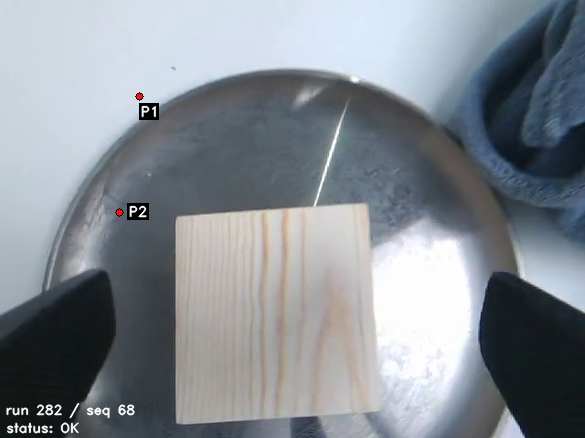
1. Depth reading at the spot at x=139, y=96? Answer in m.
0.279 metres
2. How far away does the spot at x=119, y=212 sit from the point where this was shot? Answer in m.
0.263 metres
